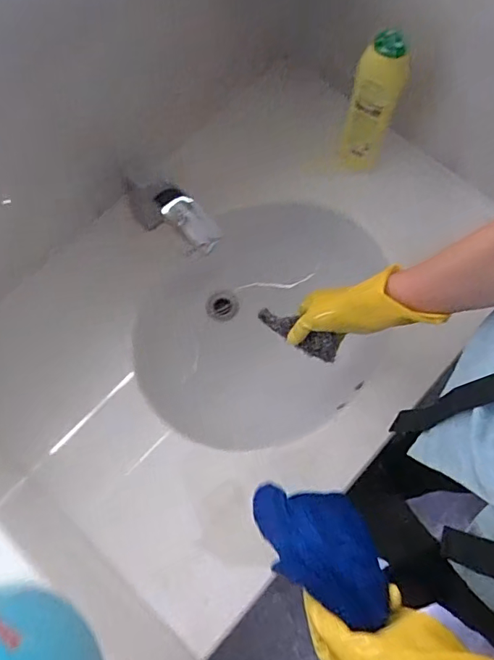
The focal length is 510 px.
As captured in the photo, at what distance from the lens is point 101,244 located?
83.7 cm

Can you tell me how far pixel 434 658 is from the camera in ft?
1.320

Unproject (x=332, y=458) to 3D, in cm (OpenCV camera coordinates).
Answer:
(12.4, 18.7, 73.5)

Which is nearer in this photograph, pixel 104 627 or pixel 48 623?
pixel 48 623

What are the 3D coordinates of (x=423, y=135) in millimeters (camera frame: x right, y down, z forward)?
(302, -333, 867)

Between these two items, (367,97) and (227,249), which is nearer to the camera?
(367,97)

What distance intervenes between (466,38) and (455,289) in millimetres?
468

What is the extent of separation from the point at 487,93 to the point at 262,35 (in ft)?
1.280

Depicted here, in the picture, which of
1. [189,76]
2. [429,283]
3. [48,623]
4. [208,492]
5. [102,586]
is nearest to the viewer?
[48,623]

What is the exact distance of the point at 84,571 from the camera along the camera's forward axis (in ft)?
2.174

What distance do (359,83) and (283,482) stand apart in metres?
0.576

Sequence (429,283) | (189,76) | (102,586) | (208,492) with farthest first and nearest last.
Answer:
(189,76) > (208,492) > (102,586) > (429,283)

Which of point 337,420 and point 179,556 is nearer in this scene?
point 179,556

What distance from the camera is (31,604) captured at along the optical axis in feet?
1.456

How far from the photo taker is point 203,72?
848 millimetres

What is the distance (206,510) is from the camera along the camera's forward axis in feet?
2.327

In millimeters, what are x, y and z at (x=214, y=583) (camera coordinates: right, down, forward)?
(-44, 337, 673)

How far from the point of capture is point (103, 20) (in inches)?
25.13

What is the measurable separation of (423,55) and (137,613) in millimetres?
898

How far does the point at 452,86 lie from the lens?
0.832 metres

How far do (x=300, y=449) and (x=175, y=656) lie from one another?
30.5 cm

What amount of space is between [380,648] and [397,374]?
1.361 feet

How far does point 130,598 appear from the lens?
651mm
